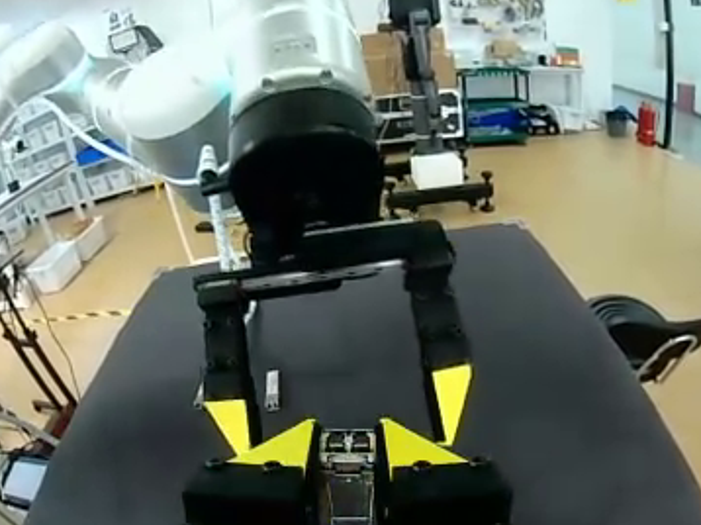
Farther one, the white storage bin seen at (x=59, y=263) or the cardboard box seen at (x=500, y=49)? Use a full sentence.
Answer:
From the camera's viewpoint, the farther of the white storage bin seen at (x=59, y=263) and the cardboard box seen at (x=500, y=49) is the cardboard box.
